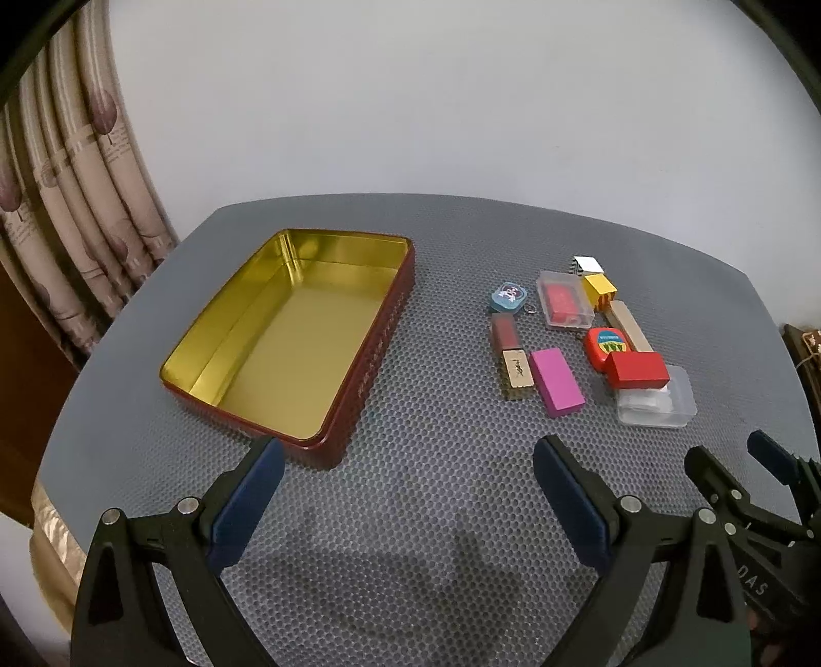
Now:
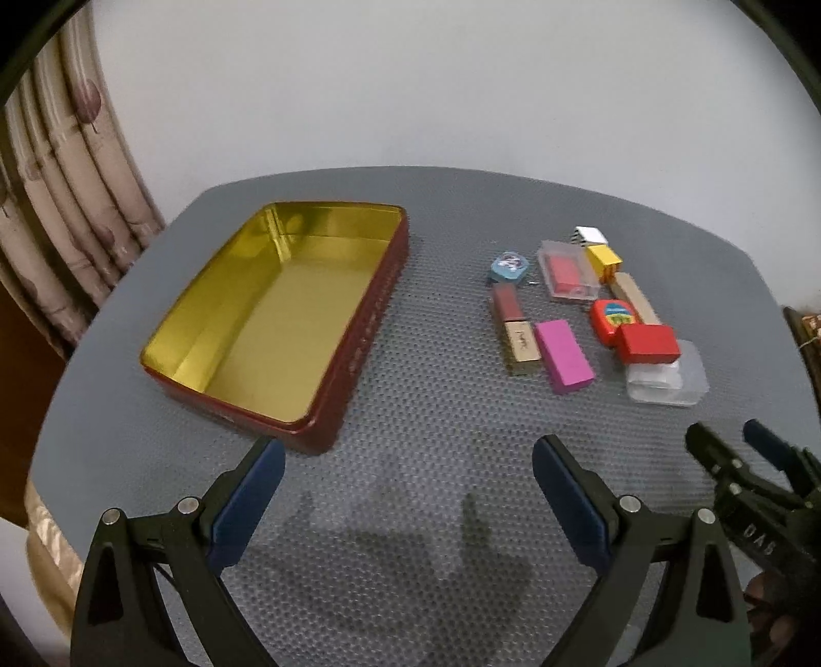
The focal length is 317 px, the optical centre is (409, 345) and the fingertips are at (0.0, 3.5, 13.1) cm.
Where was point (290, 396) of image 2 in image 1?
[302, 414]
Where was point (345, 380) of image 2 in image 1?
[353, 402]
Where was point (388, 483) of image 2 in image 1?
[391, 496]
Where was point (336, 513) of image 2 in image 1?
[342, 523]
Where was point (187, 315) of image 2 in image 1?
[203, 334]
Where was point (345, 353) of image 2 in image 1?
[355, 376]
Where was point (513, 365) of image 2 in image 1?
[509, 390]
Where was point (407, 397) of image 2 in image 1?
[410, 418]
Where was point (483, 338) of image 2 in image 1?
[482, 364]
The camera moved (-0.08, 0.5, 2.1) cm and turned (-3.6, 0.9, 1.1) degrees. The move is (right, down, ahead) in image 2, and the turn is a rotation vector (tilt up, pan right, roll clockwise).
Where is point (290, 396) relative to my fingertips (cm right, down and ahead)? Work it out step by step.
Match in image 1: (302, 414)
Lens distortion: small
With the camera's turn undone = (302, 414) rotated by (3.6, -0.9, -1.1) degrees = (299, 396)
Disparity in x = 299 - 290 = 9 px, too small to triangulate
Estimated depth: about 24.8 cm
Right of the camera: about -9.9 cm
Down from the camera: about 4.2 cm
From the fingertips = (right, down, depth) - fingertips = (-9.9, 4.2, 24.8) - (0.0, 3.5, 13.1) = (-9.9, 0.7, 11.7) cm
Between the fingers? no
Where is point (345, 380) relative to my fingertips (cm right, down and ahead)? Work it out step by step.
Match in image 1: (353, 402)
Lens distortion: small
With the camera's turn undone = (353, 402) rotated by (3.6, -0.9, -1.1) degrees = (349, 383)
Disparity in x = 349 - 345 = 4 px, too small to triangulate
Estimated depth: about 21.7 cm
Right of the camera = (x - centre x) * depth / focal length = (345 - 409) * 21.7 / 317 = -4.4 cm
Down from the camera = (y - centre y) * depth / focal length = (380 - 345) * 21.7 / 317 = 2.4 cm
From the fingertips = (right, down, depth) - fingertips = (-4.4, 2.4, 21.7) - (0.0, 3.5, 13.1) = (-4.4, -1.1, 8.6) cm
Between the fingers? no
